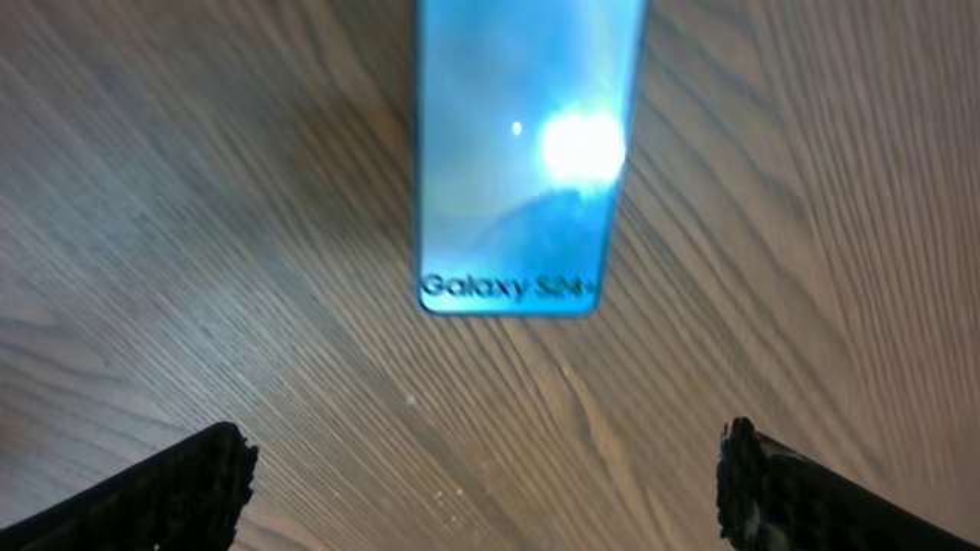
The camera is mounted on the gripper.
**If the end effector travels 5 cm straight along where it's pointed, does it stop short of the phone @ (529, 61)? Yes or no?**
yes

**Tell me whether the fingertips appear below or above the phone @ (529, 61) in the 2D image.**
below

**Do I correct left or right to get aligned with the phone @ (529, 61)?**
right

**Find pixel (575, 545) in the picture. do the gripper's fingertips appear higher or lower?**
higher

